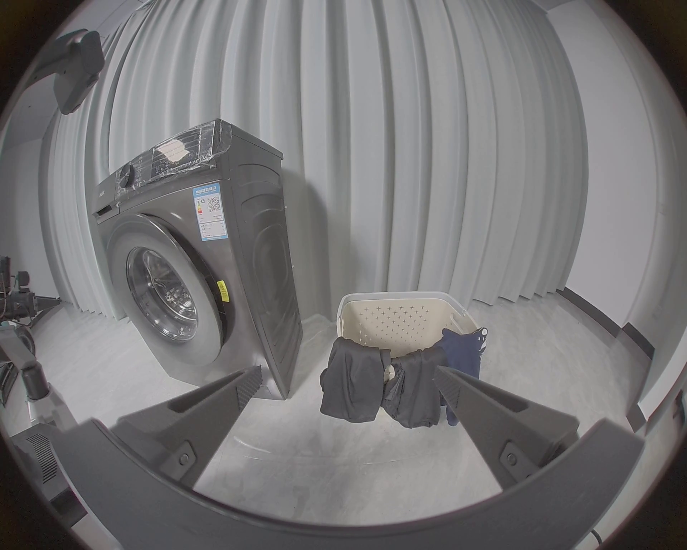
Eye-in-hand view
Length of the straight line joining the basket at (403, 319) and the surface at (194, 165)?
around 0.725 m
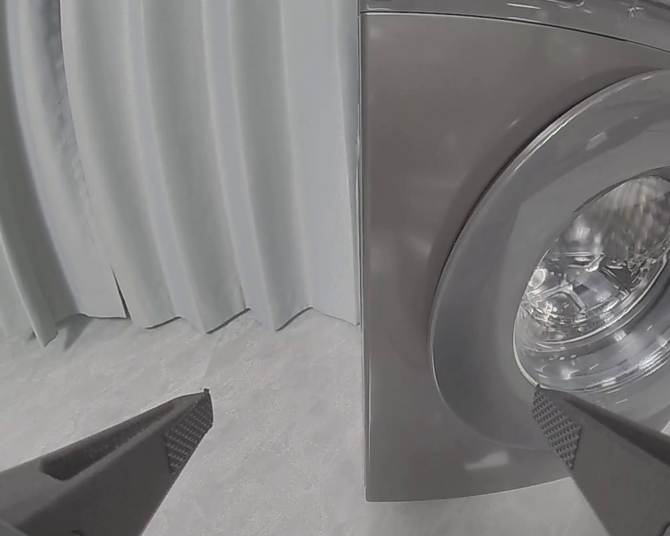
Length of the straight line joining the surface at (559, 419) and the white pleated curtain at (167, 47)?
around 0.850 m
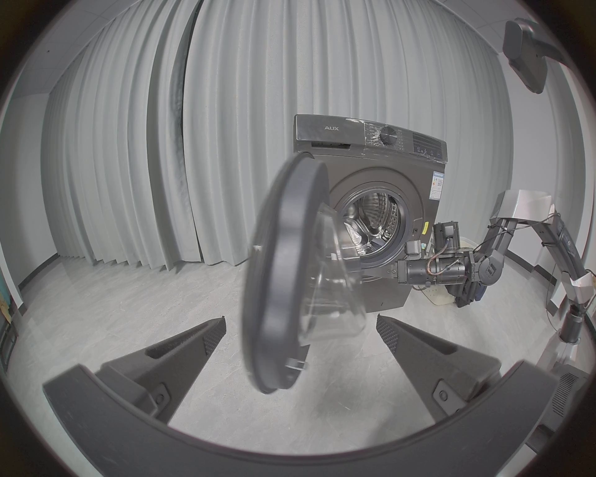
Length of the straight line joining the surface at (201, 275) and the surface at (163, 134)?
around 0.977 m
